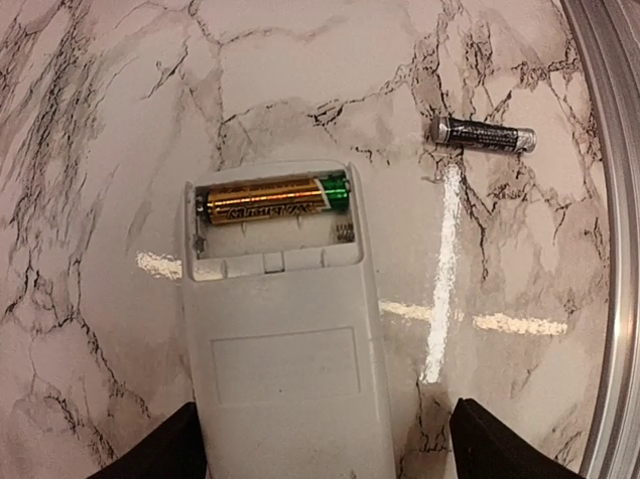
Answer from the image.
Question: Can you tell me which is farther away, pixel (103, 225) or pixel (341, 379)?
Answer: Pixel (103, 225) is more distant.

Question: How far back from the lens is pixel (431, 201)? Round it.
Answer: Approximately 11 cm.

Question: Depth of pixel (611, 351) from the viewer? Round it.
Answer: Somewhere near 10 cm.

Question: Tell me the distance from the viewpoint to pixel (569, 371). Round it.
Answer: Somewhere near 10 cm.

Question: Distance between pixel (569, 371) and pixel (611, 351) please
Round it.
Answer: Around 3 cm.

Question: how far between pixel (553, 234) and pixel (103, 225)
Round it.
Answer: I get 17 cm.

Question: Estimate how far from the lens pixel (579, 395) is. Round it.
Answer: 10 cm.

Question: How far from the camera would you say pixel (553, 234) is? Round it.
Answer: It's roughly 11 cm from the lens.

